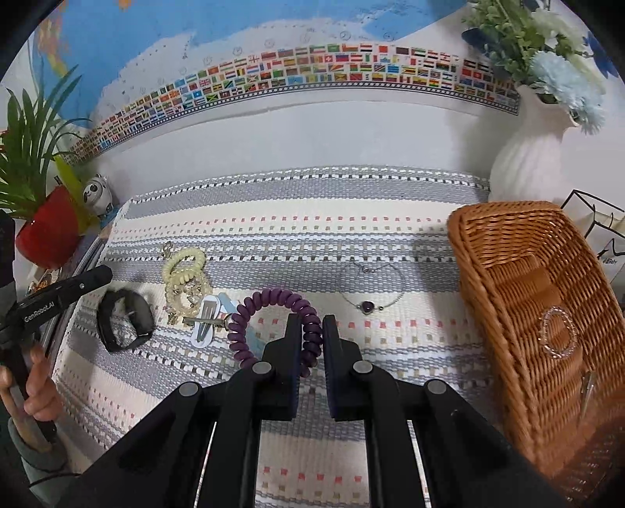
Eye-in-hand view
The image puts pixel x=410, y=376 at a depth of 15cm.
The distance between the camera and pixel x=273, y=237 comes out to 26cm.
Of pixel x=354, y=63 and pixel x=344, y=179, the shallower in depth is pixel x=354, y=63.
